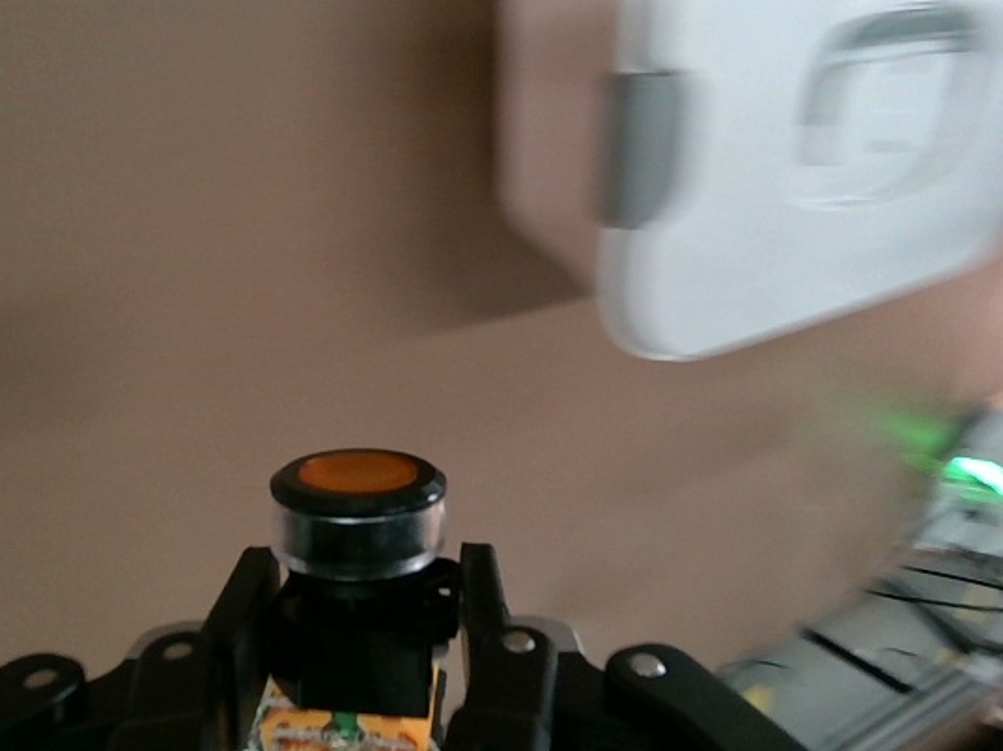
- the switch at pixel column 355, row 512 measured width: 3.0 cm
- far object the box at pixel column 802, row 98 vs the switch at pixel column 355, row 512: The box
